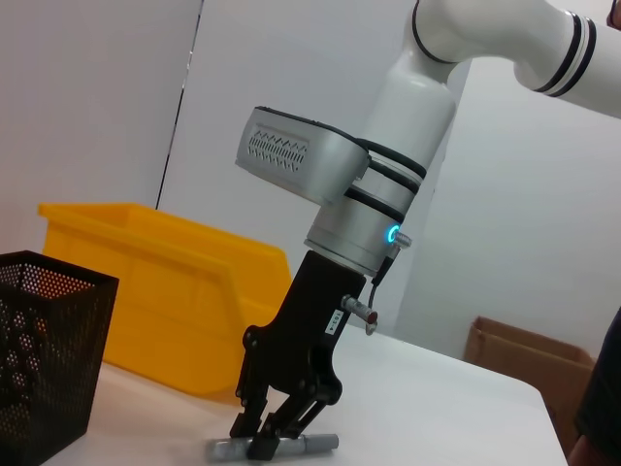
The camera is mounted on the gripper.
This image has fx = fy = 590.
the yellow bin at <146, 291> vs the pen holder at <43, 349> depth delta (inches): 6.6
distance from camera to the art knife at <302, 446> (inches): 17.2
depth at the spot at <521, 294> (inches): 104.2
camera-to-spot at <294, 262> distance (inches): 35.3
camera range to the spot at <153, 164> (inches): 34.8
the spot at <572, 227> depth (inches): 101.2
the spot at <573, 225> range from camera (inches): 101.1
